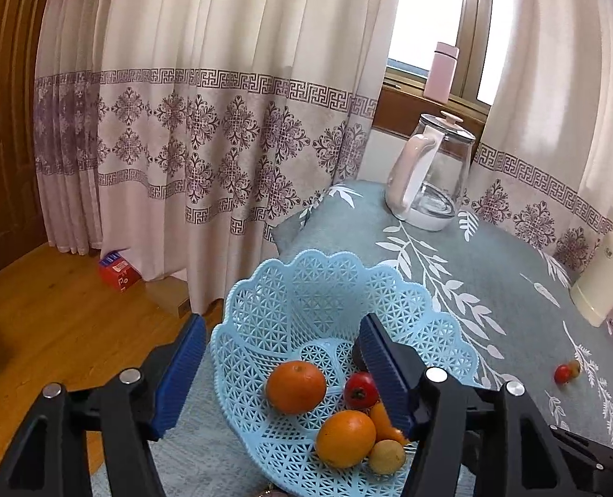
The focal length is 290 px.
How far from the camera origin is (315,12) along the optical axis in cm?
49.4

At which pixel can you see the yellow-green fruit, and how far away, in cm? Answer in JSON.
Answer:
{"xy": [386, 457], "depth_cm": 13.9}

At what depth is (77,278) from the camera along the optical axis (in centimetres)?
103.6

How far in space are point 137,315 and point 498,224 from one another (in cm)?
128.2

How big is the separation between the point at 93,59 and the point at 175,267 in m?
0.954

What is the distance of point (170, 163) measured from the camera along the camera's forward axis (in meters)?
0.845

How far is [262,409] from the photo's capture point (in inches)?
6.53

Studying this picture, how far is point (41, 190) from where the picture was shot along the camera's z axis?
0.894 m

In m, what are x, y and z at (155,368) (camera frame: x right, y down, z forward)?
(-0.047, 0.038, 0.076)

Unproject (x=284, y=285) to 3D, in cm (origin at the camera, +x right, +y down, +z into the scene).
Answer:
(-1.8, 3.0, 23.4)

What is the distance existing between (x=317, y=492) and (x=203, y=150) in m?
0.757

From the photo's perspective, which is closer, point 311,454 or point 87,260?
point 311,454

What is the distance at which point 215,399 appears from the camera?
18.6cm

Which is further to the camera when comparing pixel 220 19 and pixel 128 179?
pixel 128 179

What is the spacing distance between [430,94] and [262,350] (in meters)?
0.689

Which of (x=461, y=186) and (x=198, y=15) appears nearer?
(x=461, y=186)

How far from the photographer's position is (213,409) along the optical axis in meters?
0.178

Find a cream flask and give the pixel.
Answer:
[609, 277]

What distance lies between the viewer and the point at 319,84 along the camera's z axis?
1.914 ft
